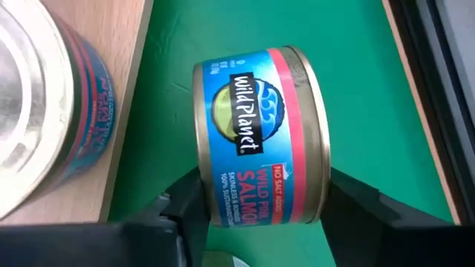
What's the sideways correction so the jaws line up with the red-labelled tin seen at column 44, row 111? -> 6.4 centimeters left.
